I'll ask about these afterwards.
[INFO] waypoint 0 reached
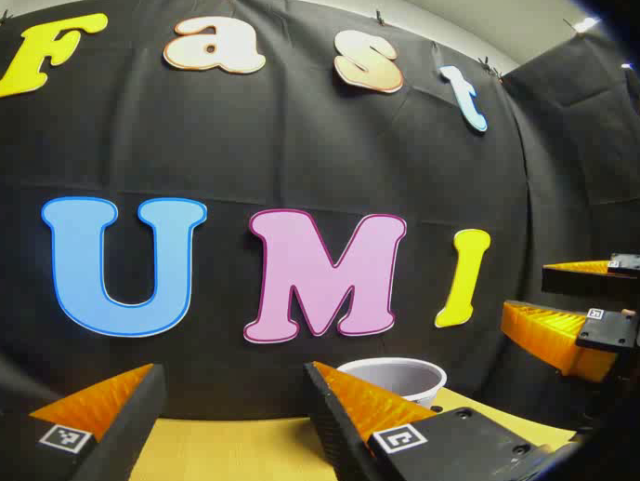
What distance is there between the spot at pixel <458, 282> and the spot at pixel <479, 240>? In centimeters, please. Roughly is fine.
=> Approx. 15 centimetres
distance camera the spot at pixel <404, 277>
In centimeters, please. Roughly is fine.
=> Approx. 70 centimetres
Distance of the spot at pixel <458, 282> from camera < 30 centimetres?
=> No
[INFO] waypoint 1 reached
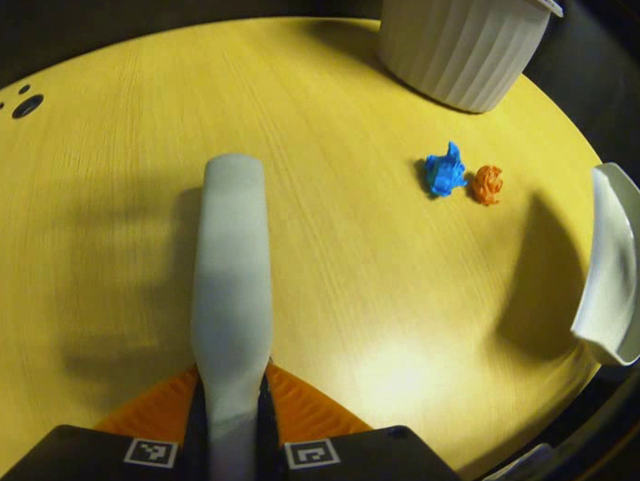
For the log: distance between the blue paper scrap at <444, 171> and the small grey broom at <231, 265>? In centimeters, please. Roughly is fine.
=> Approx. 17 centimetres
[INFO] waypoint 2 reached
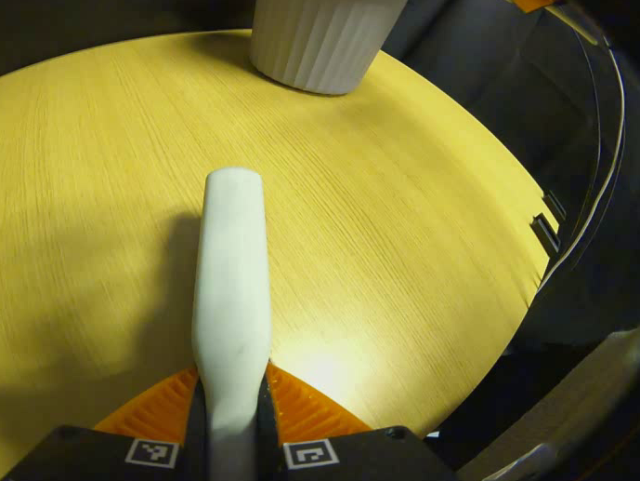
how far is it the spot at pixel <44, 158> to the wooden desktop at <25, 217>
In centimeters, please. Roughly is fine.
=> Approx. 7 centimetres
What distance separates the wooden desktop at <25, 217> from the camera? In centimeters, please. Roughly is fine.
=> Approx. 14 centimetres
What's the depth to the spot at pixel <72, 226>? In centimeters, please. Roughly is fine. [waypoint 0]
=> Approx. 41 centimetres
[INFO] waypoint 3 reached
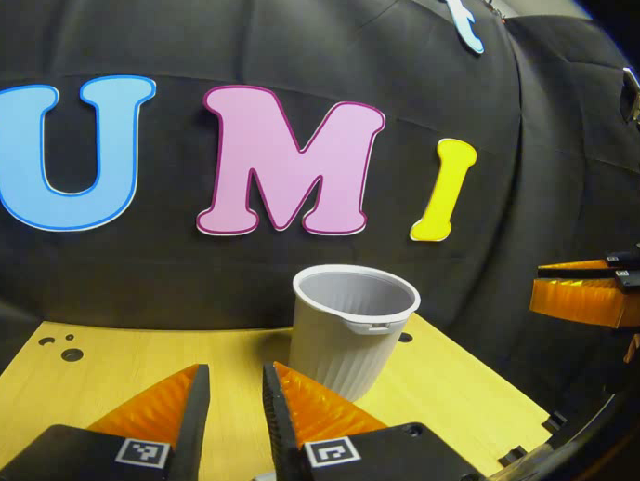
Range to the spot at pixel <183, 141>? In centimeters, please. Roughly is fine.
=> Approx. 44 centimetres
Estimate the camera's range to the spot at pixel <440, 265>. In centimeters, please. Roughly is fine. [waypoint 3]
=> Approx. 83 centimetres
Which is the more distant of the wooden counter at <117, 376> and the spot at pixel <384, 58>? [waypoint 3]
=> The spot at pixel <384, 58>
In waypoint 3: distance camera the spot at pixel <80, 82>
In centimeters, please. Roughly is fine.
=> Approx. 31 centimetres
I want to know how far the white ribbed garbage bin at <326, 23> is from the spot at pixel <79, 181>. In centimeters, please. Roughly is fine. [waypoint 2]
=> Approx. 32 centimetres
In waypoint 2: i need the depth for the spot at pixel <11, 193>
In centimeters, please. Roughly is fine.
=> Approx. 14 centimetres
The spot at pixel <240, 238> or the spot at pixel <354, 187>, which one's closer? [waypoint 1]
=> The spot at pixel <240, 238>
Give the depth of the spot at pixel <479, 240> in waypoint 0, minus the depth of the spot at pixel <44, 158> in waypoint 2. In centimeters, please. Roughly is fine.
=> 63 centimetres
